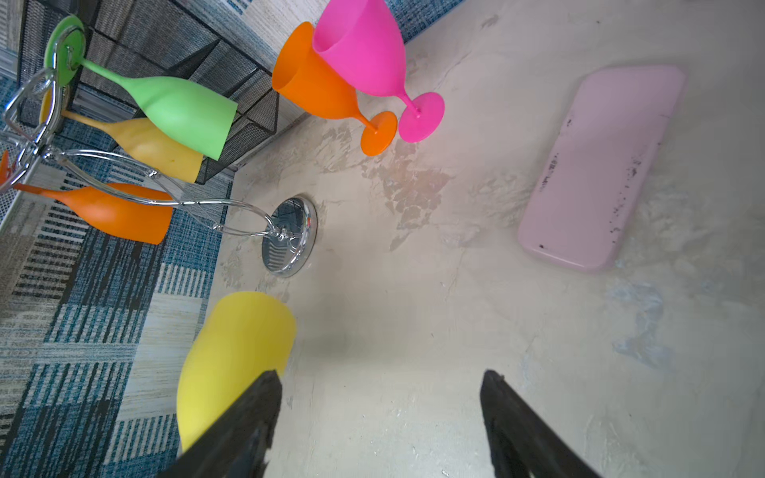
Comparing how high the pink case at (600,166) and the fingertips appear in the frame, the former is higher.
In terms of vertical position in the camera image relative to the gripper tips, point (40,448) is further down.
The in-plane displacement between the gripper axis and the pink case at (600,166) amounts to 18 cm right and 4 cm up.
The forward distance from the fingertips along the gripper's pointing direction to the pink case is 16 cm.
